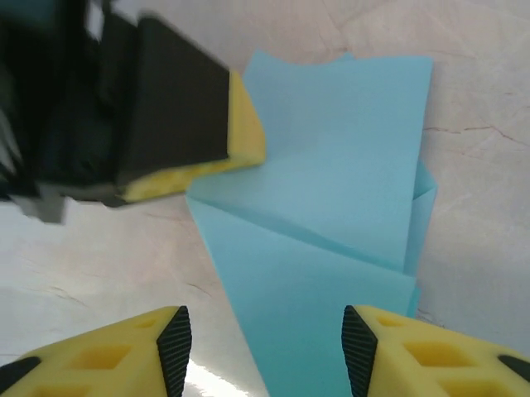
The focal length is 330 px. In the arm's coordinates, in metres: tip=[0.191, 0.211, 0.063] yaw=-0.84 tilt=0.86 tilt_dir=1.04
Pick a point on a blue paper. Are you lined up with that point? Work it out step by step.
Blue paper: at (290, 289)
Where the gripper would land if lowered vertically: (306, 320)
Offset right in the image ≈ -0.006 m
Offset up in the image ≈ 0.013 m
Image right, in the arm's axes = (cos(yaw), sin(yaw)) = (cos(-0.84), sin(-0.84)) = (0.667, -0.745)
Image up, in the arm's axes = (-sin(yaw), cos(yaw)) = (0.745, 0.667)
Move = offset right × image right + offset up × image up = -0.006 × (0.667, -0.745) + 0.013 × (0.745, 0.667) = (0.006, 0.013) m
Target = tip + move = (0.191, 0.211) + (0.006, 0.013) = (0.197, 0.224) m
Length of the move = √(0.006² + 0.013²) = 0.014 m
Lined up (within 0.02 m)? 0.014 < 0.02, so yes
